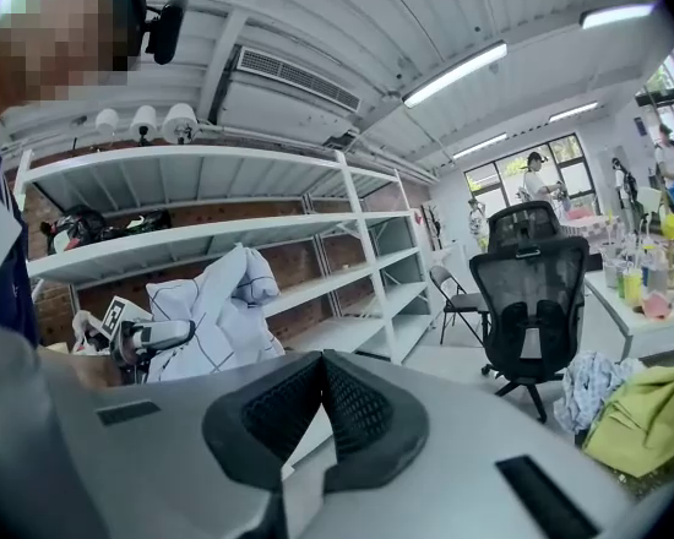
[request] What's the z-distance of the cloth @ (218, 311) from the camera?
[reply] About 21.3 centimeters
[request] What's the z-distance of pixel (414, 246) from the camera?
[reply] About 209.5 centimeters
[request] What's the z-distance of pixel (180, 213) from the camera?
[reply] About 104.2 centimeters
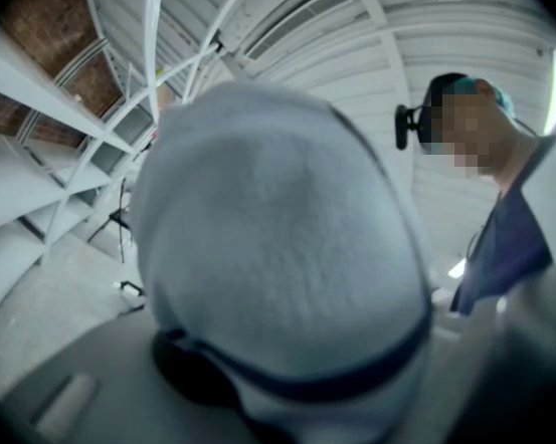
[request] What's the z-distance of pixel (333, 97) from the camera?
[reply] About 141.3 centimeters
[request] What's the z-distance of pixel (379, 111) from the camera?
[reply] About 123.5 centimeters
[request] What's the z-distance of pixel (295, 85) from the camera?
[reply] About 150.7 centimeters
